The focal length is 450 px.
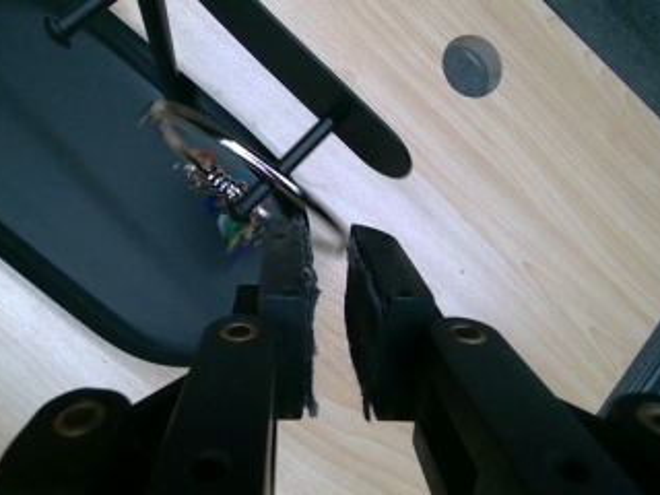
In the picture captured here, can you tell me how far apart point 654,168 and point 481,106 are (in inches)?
6.15

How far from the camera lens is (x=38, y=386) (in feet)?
0.882

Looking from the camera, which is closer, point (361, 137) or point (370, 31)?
point (361, 137)

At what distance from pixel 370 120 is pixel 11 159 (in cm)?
26.2

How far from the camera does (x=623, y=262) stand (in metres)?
0.372

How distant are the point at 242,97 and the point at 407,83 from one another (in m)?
0.121

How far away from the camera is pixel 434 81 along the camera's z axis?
13.35 inches

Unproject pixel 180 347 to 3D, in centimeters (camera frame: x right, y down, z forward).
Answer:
(-9.9, 6.7, 29.0)

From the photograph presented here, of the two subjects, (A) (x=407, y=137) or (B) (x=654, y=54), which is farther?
(B) (x=654, y=54)

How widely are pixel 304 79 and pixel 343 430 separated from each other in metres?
0.261

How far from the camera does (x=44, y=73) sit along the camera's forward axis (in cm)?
27.4

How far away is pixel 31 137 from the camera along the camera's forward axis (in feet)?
0.890

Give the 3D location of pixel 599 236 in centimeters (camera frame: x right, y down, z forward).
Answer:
(20.9, -0.9, 36.8)

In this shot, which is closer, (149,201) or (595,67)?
(149,201)

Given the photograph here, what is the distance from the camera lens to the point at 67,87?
277 millimetres

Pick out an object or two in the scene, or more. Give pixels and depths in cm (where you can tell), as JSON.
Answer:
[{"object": "metal key ring", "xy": [229, 155]}, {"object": "oval black tray", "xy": [31, 205], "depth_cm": 27.0}]

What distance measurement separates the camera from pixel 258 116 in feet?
1.012

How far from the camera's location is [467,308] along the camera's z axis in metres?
0.342
